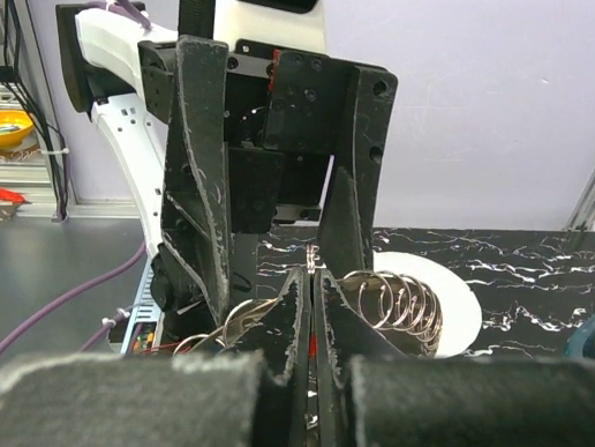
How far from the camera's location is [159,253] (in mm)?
507

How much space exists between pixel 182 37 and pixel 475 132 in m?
0.726

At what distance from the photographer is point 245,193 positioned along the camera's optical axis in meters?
0.241

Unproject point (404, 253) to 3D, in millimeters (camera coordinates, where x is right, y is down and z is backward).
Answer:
(186, 52, -781)

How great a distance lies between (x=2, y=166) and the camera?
0.915 m

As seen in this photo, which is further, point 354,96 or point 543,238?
point 543,238

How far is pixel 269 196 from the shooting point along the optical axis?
0.246 meters

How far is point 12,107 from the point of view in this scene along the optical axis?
1073mm

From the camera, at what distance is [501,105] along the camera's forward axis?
2.553 ft

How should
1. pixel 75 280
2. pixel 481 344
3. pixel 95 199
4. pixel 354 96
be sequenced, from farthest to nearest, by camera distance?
1. pixel 95 199
2. pixel 75 280
3. pixel 481 344
4. pixel 354 96

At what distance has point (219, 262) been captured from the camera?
0.182m

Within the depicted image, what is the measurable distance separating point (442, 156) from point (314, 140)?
65.5 centimetres

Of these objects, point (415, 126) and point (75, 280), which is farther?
point (415, 126)

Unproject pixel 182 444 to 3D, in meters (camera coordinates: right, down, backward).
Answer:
(-0.009, 0.017, -0.034)

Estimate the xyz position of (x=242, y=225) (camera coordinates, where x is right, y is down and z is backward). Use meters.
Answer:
(-0.030, 0.001, -0.250)

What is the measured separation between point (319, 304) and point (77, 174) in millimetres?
797

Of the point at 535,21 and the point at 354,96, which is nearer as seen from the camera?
the point at 354,96

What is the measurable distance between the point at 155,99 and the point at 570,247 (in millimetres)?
801

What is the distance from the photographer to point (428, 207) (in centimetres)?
89.7

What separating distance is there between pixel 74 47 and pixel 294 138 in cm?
38.5

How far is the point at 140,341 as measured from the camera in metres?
0.593

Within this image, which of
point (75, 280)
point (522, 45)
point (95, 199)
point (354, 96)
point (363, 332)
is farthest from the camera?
point (95, 199)

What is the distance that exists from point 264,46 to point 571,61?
72.8cm
